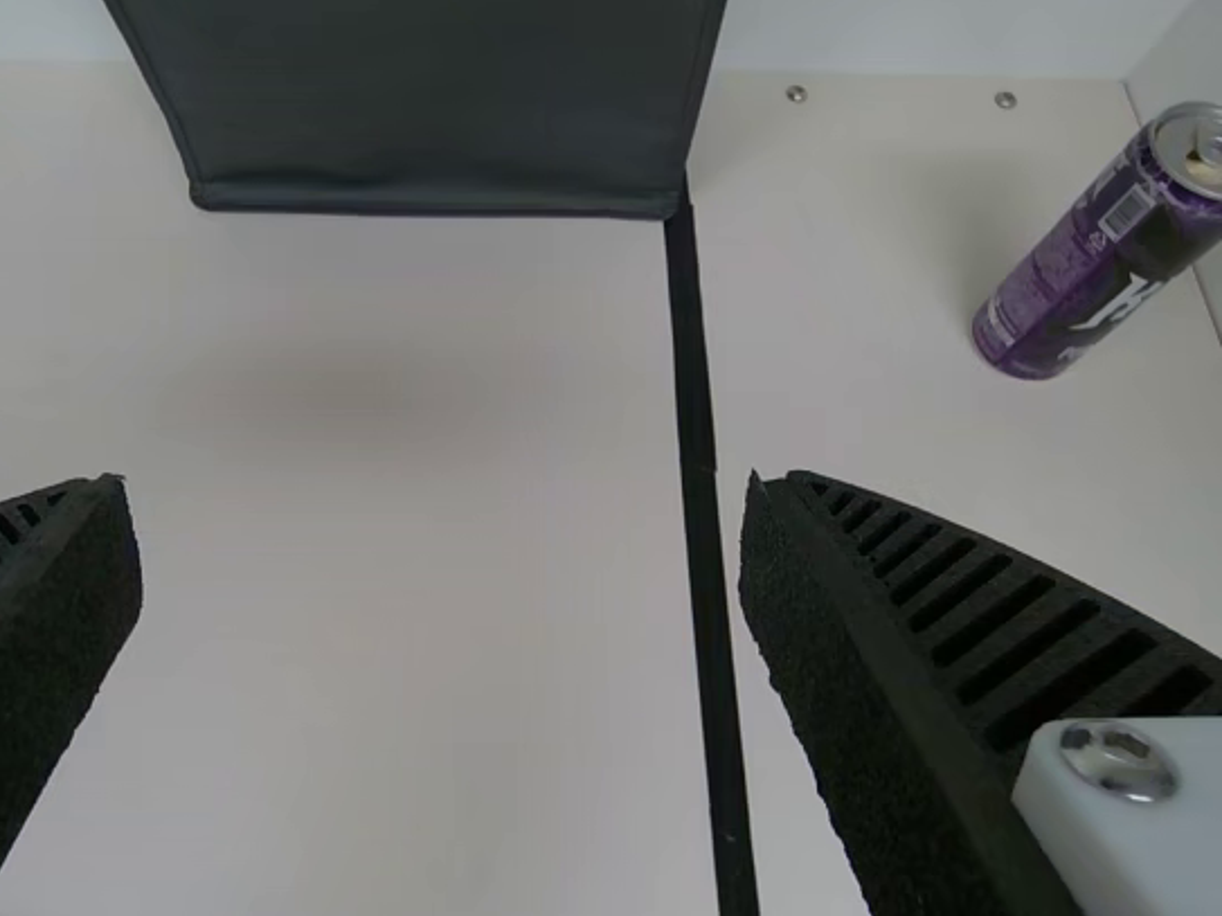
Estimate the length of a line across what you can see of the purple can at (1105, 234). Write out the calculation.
True span ~ 5.2 cm
Edge pixels: (1077, 206), (1158, 287)
Span in pixels = sqrt((1158 - 1077)**2 + (287 - 206)**2) = 115 px
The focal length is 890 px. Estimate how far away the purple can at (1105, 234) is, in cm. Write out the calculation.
Distance = focal length * true span / span in pixels = 890 * 5.2 / 115 = 40.2 cm
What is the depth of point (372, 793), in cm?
40.0
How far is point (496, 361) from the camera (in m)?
0.495
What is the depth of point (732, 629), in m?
0.434
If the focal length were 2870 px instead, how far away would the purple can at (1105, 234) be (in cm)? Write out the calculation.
Distance = focal length * true span / span in pixels = 2870 * 5.2 / 115 = 129.8 cm
